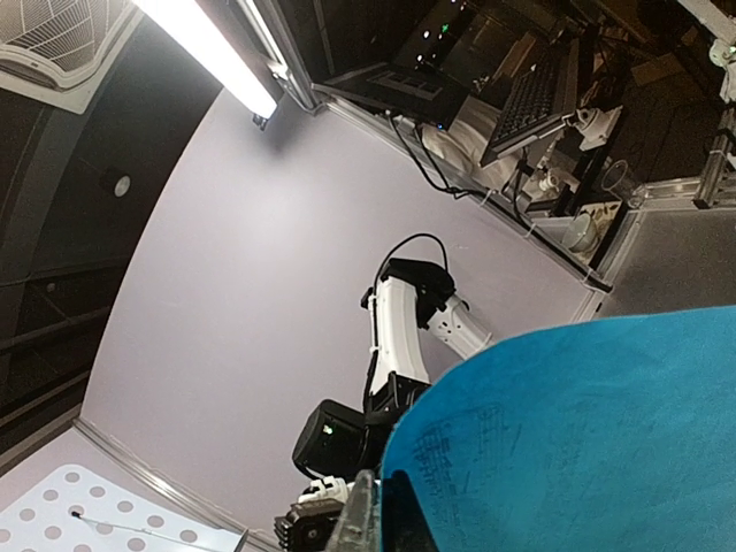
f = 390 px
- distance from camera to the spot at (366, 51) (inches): 141
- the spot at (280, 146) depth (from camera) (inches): 29
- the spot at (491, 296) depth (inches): 31
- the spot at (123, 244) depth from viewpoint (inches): 112
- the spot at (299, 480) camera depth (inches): 34
